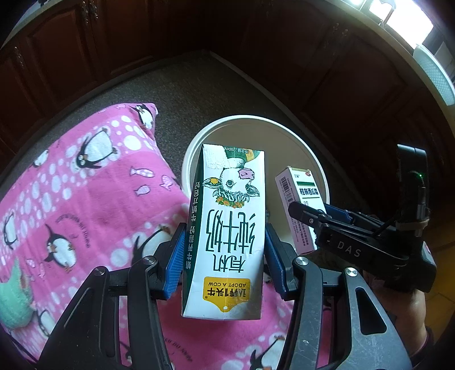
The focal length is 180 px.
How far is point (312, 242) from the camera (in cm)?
16.6
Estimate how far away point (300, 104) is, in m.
0.849
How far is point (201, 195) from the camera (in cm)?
10.7
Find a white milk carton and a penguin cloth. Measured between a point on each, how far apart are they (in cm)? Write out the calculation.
White milk carton: at (223, 258), depth ≈ 9.3 cm
Penguin cloth: at (101, 197), depth ≈ 13.8 cm
Offset in the image plane ≈ 12.1 cm
Depth offset = 13.8 - 9.3 = 4.5 cm
Distance = √(offset in the image plane² + depth offset²) = √(12.1² + 4.5²) = 12.9 cm
